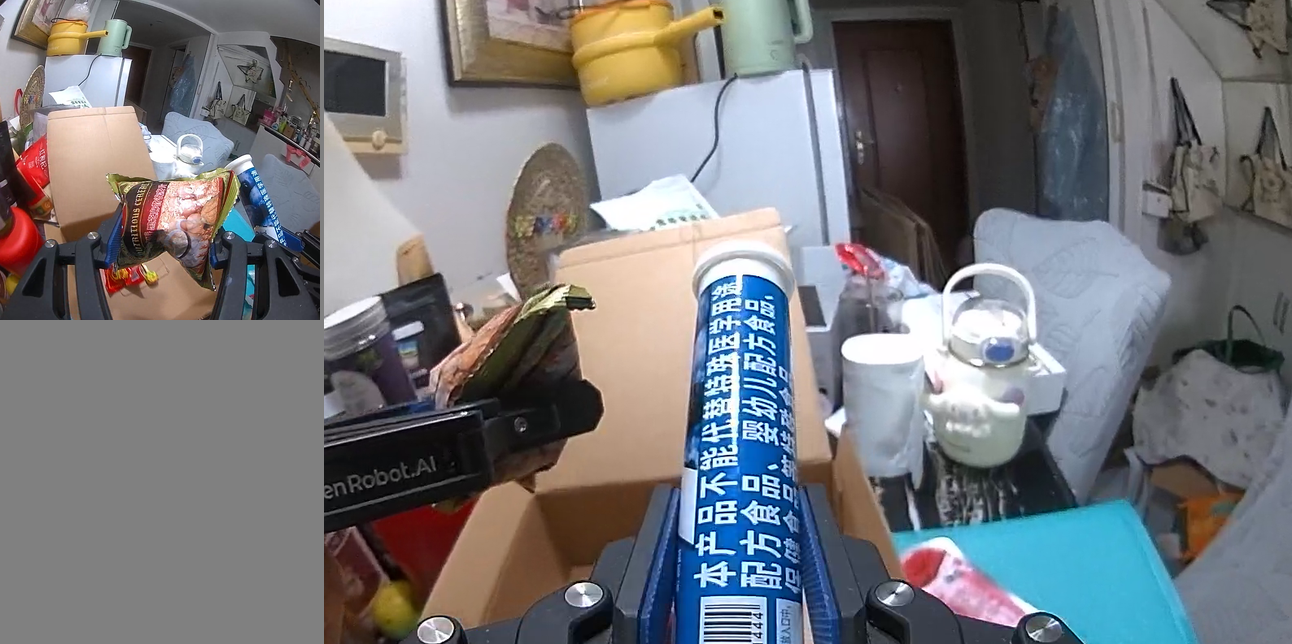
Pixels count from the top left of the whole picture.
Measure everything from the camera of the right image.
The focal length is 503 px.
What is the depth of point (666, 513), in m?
0.105
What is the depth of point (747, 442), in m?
0.109
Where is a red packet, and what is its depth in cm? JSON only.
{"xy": [961, 583], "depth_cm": 31.3}
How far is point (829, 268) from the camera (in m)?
0.695
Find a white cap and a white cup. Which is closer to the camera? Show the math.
White cap: at (743, 264), depth ≈ 14.6 cm
White cup: at (883, 403), depth ≈ 43.1 cm
Compare the depths: 14.6 < 43.1
Closer to the camera: white cap
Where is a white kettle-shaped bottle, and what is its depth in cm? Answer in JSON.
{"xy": [982, 379], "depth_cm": 40.6}
